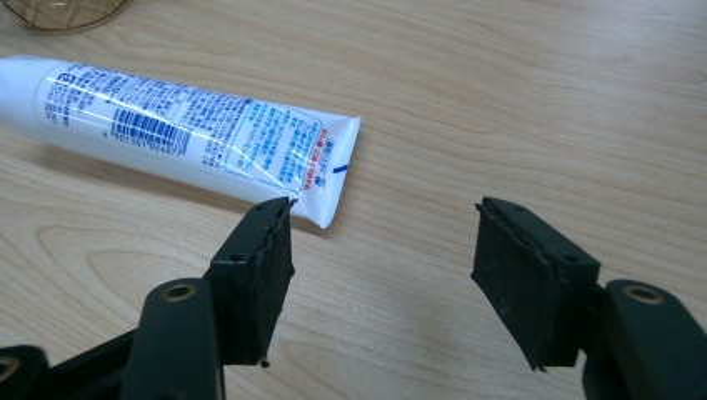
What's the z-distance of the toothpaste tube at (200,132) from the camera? about 146 millimetres
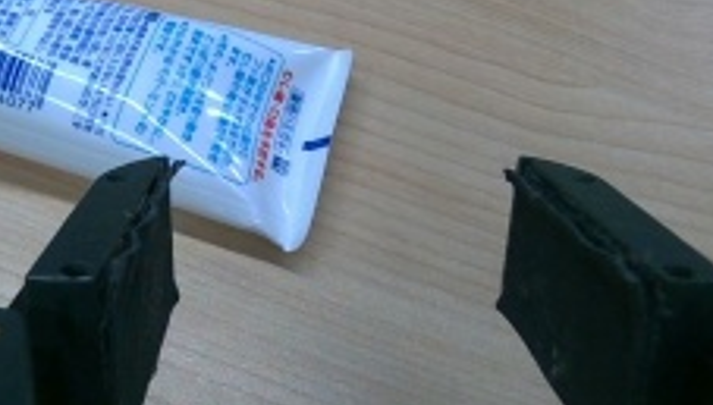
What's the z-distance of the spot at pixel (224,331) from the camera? about 147 millimetres
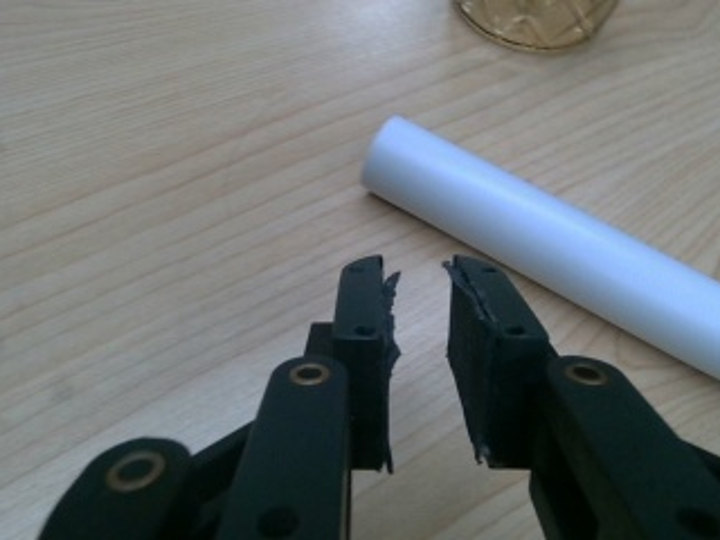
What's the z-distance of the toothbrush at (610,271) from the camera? about 139 millimetres
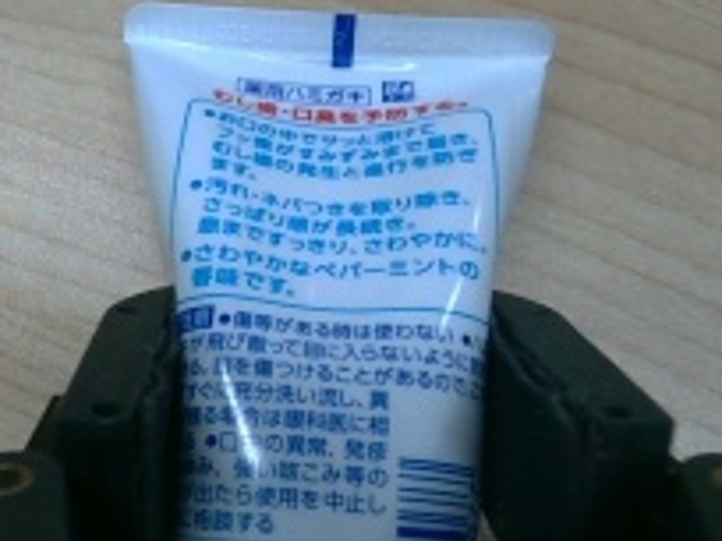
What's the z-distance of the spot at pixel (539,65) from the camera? about 99 millimetres
